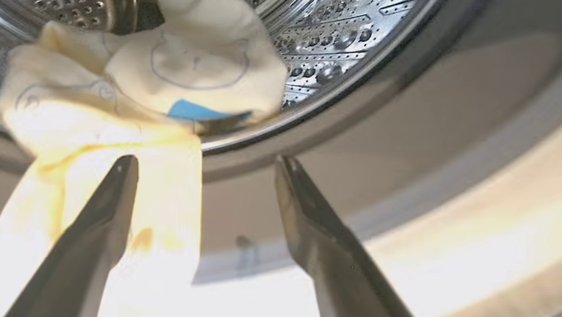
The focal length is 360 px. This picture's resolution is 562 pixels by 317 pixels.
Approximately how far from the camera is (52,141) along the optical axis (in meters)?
0.169

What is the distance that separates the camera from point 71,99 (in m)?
0.175

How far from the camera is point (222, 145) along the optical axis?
214 millimetres

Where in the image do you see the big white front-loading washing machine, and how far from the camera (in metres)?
(527, 225), 0.203 metres

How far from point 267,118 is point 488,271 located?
14.4cm

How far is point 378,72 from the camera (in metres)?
0.197

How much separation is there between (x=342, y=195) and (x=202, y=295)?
0.313 ft

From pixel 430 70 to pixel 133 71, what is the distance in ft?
0.539

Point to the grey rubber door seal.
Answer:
[435, 108]

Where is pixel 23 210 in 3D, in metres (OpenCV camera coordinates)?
(-0.109, 0.024, 0.136)

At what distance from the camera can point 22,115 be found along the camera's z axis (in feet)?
0.539

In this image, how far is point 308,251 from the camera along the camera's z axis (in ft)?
0.282

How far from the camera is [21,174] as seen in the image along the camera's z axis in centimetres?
16.0

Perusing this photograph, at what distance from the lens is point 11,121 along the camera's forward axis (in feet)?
0.538

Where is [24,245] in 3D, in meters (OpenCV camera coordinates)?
(-0.103, 0.037, 0.129)

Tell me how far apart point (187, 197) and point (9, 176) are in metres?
0.090
